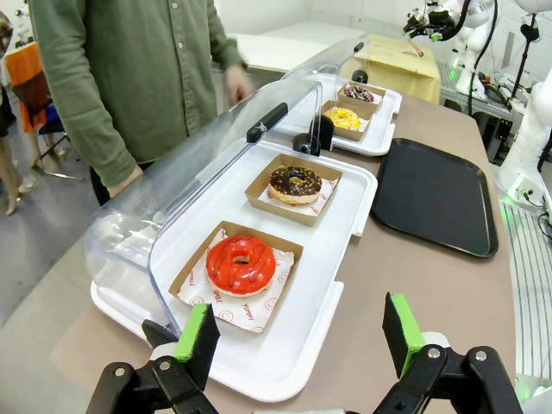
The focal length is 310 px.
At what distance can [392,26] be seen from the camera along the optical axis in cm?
203.1

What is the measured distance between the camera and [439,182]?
62.4cm

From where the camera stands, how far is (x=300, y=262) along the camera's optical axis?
0.450 metres

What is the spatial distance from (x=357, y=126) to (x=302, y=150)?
217mm

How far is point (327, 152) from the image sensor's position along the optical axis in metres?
0.682

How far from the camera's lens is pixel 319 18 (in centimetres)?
224.9

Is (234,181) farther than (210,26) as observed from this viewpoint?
No

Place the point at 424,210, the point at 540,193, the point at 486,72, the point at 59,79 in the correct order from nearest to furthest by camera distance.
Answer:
the point at 59,79
the point at 424,210
the point at 540,193
the point at 486,72

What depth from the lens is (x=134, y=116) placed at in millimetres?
550

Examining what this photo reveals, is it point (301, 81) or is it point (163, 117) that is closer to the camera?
point (301, 81)

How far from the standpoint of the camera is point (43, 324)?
116.6cm

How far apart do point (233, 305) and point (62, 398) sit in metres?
1.200

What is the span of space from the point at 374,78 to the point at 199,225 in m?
1.140

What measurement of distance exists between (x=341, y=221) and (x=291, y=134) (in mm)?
290

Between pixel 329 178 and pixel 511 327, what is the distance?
42.3cm

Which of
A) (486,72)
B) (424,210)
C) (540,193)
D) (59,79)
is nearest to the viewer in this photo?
(59,79)

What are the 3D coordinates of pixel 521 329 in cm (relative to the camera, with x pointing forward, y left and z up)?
(50.4, -51.6, -22.8)

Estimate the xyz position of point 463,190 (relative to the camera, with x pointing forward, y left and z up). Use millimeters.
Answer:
(610, -402, 74)

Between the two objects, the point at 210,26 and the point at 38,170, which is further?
the point at 38,170

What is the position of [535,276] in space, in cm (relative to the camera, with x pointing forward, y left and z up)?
(61.2, -65.6, -13.8)

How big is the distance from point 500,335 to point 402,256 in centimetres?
20.6

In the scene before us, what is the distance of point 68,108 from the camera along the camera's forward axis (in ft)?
1.357

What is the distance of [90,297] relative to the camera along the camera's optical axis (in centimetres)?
133.0
